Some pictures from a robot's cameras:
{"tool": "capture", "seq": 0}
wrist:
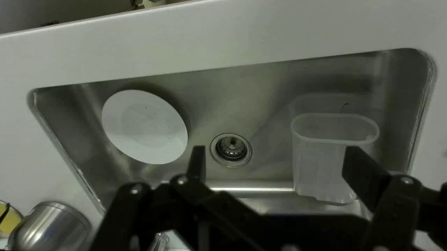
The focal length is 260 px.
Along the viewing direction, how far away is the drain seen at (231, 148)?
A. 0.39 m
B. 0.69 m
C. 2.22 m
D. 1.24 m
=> B.
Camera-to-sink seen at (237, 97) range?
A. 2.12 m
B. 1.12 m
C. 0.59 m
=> C.
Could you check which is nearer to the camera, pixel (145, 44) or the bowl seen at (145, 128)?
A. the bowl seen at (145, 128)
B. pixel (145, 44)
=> B.
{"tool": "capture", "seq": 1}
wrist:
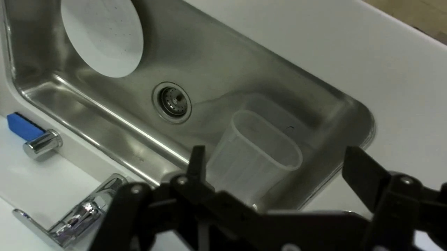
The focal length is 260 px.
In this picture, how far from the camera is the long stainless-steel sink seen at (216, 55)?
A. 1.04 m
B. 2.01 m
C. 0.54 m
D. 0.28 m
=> C.
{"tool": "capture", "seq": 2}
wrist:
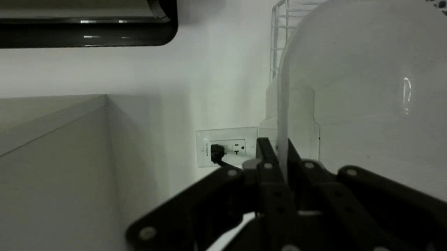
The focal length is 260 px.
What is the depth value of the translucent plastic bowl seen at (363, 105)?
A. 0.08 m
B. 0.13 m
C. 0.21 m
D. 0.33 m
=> C.
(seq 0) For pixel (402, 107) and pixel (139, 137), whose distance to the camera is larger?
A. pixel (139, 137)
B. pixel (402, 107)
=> A.
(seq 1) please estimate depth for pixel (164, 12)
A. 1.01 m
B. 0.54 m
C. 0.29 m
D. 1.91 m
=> B.
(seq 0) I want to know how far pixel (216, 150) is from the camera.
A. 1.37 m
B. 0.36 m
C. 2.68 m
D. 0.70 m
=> D.
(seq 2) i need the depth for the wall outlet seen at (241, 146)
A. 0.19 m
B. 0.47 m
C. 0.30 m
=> B.
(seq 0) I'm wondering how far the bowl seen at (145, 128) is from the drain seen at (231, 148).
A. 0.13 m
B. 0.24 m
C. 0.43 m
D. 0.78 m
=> B.
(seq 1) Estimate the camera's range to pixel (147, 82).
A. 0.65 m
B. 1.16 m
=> A.
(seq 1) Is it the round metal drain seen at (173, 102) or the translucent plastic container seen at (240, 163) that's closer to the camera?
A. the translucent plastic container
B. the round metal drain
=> A.
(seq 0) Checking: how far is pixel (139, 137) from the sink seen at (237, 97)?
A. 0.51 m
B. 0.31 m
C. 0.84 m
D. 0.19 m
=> B.
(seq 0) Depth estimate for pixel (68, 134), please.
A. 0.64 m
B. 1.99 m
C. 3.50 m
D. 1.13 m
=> A.
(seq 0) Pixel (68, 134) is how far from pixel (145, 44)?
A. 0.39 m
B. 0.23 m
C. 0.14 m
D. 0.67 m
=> A.
